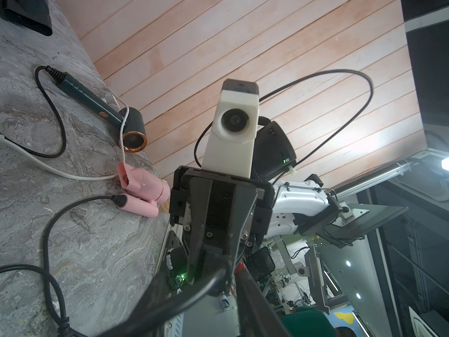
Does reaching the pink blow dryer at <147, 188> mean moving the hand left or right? left
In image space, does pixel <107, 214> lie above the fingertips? yes
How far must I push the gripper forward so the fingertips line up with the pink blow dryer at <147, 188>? 332 millimeters
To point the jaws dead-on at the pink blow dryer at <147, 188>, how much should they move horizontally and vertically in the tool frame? left by 128 millimeters, then down by 163 millimeters
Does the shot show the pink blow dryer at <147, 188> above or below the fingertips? above
